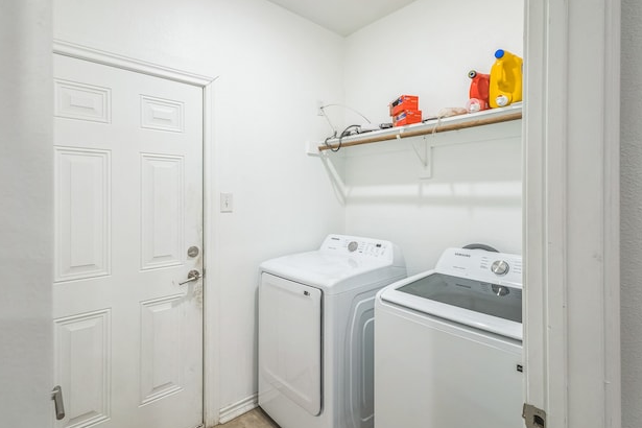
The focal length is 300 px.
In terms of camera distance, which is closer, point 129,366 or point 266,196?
point 129,366

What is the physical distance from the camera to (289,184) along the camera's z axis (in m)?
2.27

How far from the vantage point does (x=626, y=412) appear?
52 centimetres

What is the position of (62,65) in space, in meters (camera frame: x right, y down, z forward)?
(-1.21, -0.70, 1.40)

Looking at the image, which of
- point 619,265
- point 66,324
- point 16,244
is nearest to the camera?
point 16,244

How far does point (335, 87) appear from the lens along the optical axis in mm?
2579

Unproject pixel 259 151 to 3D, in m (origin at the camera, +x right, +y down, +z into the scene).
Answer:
(-0.43, -0.43, 2.09)

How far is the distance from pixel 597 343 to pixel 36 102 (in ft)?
2.93

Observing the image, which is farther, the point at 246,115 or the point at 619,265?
the point at 246,115

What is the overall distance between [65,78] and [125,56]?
30 centimetres

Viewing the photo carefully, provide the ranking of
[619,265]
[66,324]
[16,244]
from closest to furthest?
[16,244] < [619,265] < [66,324]

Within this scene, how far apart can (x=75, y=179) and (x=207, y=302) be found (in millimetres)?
952

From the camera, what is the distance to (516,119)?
1544mm

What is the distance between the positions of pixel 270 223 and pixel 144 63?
47.0 inches

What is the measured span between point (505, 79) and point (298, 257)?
1.60 meters

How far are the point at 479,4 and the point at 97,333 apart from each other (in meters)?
2.83

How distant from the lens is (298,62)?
7.55 ft

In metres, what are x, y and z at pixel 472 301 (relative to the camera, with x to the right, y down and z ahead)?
(0.66, 0.38, 1.31)

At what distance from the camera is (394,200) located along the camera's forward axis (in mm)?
2286

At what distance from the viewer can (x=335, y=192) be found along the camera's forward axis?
258 cm

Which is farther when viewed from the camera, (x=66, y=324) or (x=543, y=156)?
(x=66, y=324)

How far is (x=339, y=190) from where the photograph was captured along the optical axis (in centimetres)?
261

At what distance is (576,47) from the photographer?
0.49 m
